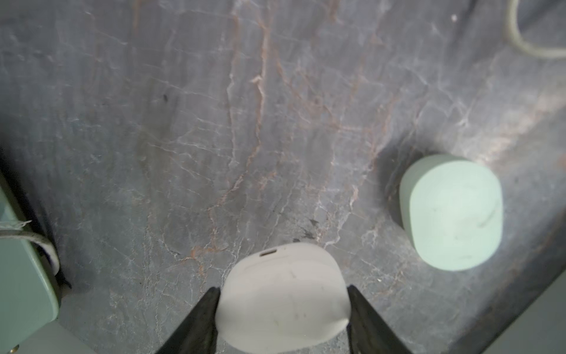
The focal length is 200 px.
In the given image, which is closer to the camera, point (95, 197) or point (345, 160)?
point (345, 160)

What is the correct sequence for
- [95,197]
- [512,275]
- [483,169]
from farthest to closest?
[95,197], [512,275], [483,169]

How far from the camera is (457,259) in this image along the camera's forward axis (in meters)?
0.107

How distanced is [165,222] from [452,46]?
0.757ft

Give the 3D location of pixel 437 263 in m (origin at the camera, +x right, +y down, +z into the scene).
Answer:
(0.088, 0.044, 0.111)

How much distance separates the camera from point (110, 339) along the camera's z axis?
258 millimetres

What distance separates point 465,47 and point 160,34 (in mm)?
179

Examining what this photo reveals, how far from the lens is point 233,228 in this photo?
164 mm

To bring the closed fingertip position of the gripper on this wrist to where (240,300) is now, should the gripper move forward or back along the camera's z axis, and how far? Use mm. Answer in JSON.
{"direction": "back", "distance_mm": 24}

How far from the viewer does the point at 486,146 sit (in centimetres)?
11.0

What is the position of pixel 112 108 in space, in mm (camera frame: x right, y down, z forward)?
(-133, -53, 156)

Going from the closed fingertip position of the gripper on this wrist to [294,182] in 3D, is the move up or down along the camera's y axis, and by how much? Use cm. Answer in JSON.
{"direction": "up", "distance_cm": 4.9}

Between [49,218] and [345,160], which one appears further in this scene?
[49,218]

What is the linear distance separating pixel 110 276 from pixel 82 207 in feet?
0.258

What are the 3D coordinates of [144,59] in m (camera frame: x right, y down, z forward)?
(-0.096, -0.079, 0.139)

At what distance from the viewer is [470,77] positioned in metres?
0.103

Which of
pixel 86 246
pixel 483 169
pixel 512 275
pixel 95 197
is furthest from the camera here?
pixel 86 246

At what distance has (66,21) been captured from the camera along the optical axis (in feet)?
0.471

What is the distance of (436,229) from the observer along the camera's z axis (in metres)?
0.105

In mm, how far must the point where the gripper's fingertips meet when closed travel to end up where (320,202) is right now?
64

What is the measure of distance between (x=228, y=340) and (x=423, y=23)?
162 millimetres

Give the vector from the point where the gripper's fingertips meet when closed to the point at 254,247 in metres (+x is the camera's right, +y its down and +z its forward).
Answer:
(-0.022, 0.003, 0.070)

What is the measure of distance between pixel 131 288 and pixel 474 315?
0.313 metres

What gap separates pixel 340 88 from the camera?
0.117 m

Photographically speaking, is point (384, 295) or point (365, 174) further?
point (384, 295)

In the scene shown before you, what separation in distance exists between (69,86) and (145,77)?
7.4 cm

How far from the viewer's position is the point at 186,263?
7.40 inches
